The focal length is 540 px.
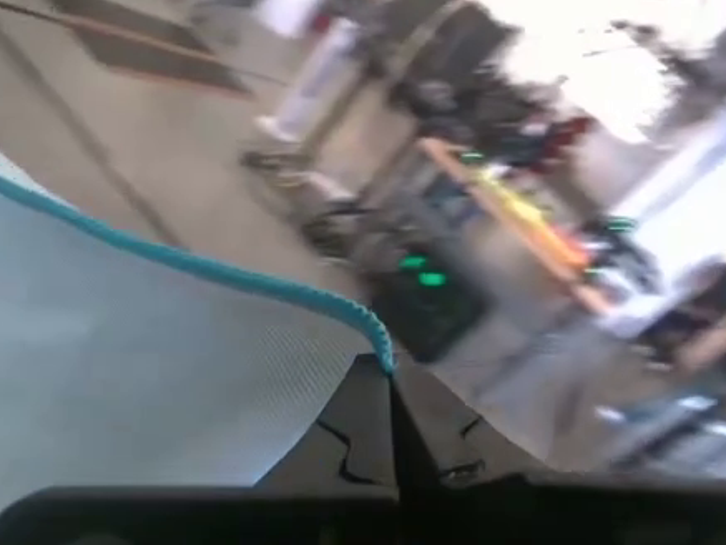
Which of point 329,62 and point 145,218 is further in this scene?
point 329,62

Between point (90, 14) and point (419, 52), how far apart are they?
6.854 ft

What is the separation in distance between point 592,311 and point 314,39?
2426mm

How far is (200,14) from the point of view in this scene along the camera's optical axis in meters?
3.878

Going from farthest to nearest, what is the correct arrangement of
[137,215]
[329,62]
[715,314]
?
[329,62] → [715,314] → [137,215]

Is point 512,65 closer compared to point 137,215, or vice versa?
point 137,215

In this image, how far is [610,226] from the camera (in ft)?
9.786

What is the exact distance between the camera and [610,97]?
301.8cm

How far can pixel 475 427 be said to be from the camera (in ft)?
0.243

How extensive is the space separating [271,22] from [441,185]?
1.789 m

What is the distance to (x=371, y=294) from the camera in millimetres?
2967

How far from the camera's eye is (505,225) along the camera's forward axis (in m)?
2.859

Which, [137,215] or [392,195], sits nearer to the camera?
[137,215]

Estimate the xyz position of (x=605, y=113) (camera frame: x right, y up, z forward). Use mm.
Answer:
(1304, 856, 3030)

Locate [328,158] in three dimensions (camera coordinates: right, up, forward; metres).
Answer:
(-0.222, 0.704, 3.358)

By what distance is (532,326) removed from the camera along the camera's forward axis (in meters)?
2.897

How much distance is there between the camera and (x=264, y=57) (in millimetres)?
3747

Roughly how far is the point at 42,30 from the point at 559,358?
3367mm

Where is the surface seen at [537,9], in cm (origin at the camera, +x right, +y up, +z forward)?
(95.4, 144.9, 306.5)

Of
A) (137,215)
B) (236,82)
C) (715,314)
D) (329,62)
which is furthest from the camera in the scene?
(236,82)

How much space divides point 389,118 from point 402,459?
10.694 feet

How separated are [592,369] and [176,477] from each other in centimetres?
324.8

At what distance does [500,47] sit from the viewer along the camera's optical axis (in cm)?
300.0
